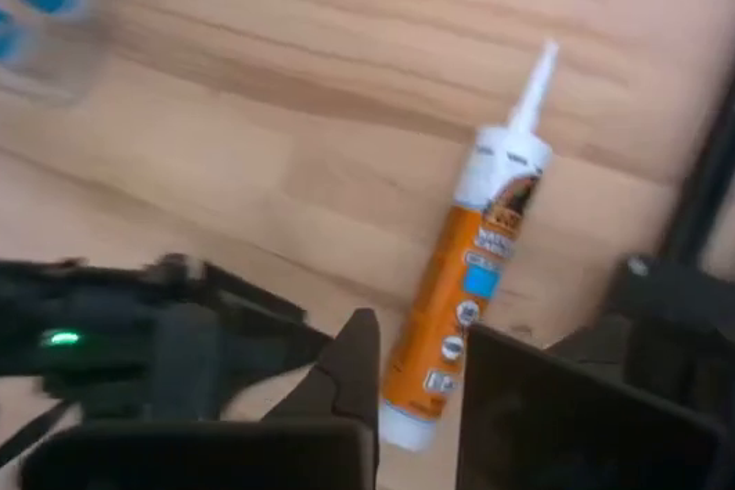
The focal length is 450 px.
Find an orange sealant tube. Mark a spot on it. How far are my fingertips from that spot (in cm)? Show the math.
Where the fingertips would meet: pixel (370, 327), depth ≈ 10.9 cm
Orange sealant tube: pixel (511, 154), depth ≈ 30.5 cm
Forward = object depth − fingertip depth = 30.5 − 10.9 = 19.6 cm
Right of the fingertips ≈ 11.5 cm
Down from the fingertips ≈ -8.5 cm
Distance = √(forward² + right² + down²) = √(19.6² + 11.5² + (-8.5)²) = 24.3 cm
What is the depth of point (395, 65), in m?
0.350
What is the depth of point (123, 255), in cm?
40.1
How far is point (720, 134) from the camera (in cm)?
29.0
